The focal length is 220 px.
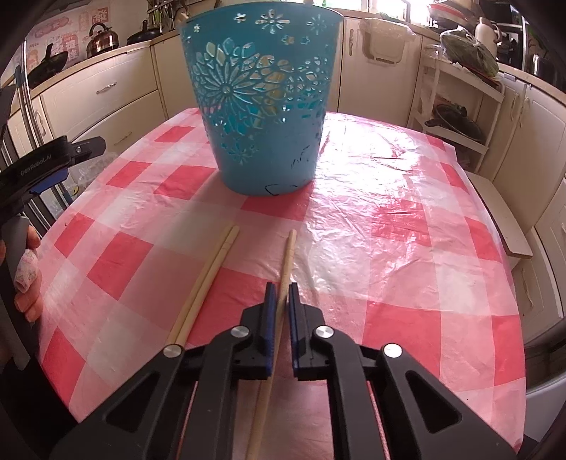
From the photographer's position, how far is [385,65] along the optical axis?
68.0cm

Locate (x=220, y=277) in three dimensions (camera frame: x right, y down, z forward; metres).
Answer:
(-0.042, 0.027, 0.139)

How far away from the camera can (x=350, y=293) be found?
0.419 ft

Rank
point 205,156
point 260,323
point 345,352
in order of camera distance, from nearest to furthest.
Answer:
point 345,352
point 260,323
point 205,156

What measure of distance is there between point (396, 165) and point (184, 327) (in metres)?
0.268

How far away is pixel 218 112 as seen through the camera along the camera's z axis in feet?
0.433

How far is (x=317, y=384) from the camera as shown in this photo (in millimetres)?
92

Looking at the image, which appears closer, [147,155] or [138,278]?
[138,278]

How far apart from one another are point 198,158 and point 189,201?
0.085 meters

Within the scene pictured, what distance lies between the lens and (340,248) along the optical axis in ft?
0.499

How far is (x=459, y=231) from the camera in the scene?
157 millimetres

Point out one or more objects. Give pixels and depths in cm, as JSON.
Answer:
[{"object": "bucket", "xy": [261, 106], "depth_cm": 12.4}]

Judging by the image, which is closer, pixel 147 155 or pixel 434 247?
pixel 434 247

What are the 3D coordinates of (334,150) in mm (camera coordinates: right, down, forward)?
(63, -106, 247)

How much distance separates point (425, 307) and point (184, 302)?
0.157 m

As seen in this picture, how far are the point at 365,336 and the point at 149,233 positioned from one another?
183mm

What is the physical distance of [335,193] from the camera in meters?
0.193

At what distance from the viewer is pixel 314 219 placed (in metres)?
0.172
